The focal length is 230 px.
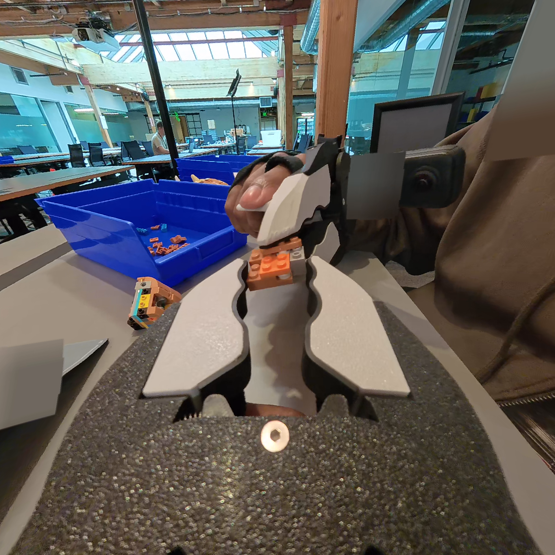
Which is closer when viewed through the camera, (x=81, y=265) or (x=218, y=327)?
(x=218, y=327)

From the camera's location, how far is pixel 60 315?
287mm

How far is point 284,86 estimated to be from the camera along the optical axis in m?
4.867

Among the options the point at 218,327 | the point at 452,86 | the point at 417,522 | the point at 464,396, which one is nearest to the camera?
the point at 417,522

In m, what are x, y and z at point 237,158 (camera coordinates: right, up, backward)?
(-0.165, 0.490, -0.960)

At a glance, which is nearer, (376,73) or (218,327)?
(218,327)

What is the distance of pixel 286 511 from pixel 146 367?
5.1cm

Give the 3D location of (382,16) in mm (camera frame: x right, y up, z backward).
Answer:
(1460, 3624, -3227)

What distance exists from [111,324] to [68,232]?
0.243m

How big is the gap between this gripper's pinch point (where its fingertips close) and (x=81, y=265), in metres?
0.427

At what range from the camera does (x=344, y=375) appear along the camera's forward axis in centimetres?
6.6

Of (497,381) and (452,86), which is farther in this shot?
(452,86)

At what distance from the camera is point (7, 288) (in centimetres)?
34.7

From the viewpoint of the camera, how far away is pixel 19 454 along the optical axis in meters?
0.160

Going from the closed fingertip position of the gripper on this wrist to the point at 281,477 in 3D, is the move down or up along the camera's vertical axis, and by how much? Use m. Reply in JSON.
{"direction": "down", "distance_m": 0.047}

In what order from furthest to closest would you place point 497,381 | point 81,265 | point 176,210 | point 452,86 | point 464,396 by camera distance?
1. point 452,86
2. point 176,210
3. point 81,265
4. point 497,381
5. point 464,396

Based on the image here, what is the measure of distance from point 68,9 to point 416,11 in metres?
5.673

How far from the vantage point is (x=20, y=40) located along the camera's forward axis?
4.411 m

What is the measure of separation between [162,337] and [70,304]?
1.071 feet

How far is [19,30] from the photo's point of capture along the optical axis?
13.437 ft

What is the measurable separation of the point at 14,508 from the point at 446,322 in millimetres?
399

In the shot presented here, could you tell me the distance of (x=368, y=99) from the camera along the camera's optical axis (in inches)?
180.76

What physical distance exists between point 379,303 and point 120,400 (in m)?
0.090

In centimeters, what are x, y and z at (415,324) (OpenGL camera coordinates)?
(15.1, -5.1, -25.4)

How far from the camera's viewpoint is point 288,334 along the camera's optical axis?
24.8 cm

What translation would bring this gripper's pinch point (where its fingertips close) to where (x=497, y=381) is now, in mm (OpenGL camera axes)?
(195, -101, -61)

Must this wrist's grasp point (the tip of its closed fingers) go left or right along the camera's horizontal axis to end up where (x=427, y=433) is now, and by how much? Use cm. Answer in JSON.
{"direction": "right", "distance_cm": 3.5}
